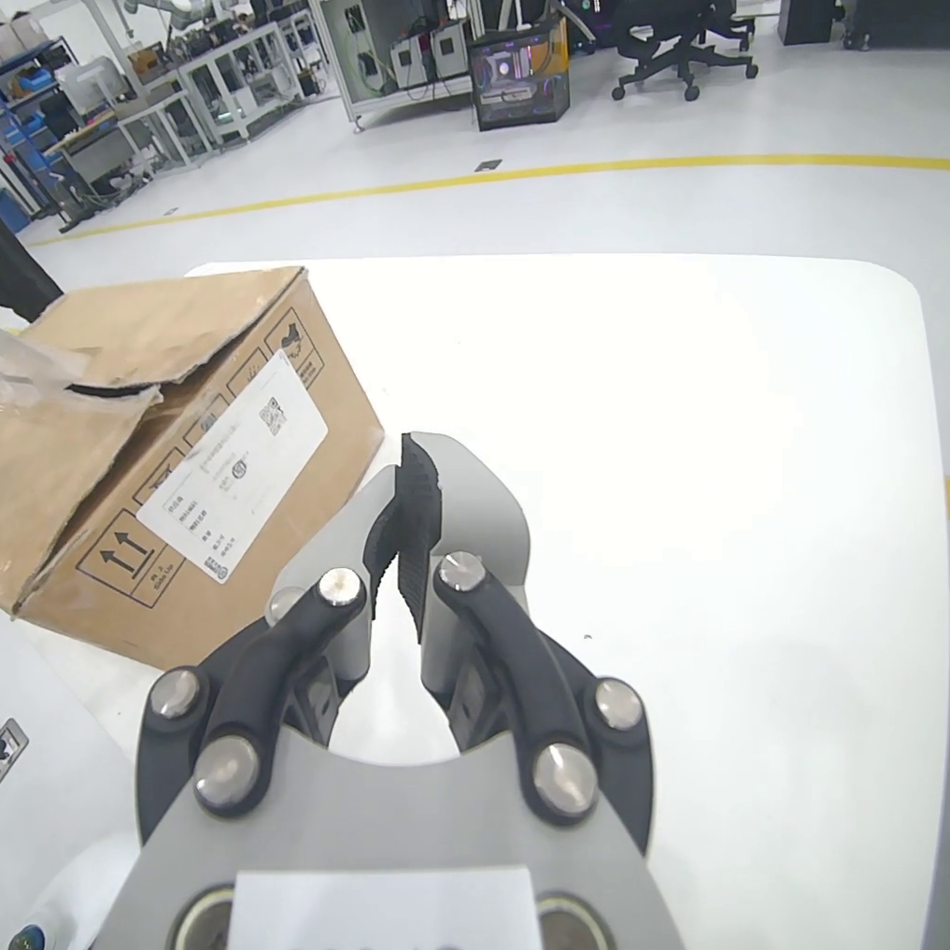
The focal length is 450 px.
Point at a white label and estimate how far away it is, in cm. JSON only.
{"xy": [221, 494], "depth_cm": 24.5}
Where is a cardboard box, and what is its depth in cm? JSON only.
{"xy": [76, 507], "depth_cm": 18.9}
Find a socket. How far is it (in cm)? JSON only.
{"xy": [14, 737], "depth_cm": 102.3}
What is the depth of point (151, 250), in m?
2.920
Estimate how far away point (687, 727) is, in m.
0.214
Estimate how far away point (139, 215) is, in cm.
357.3
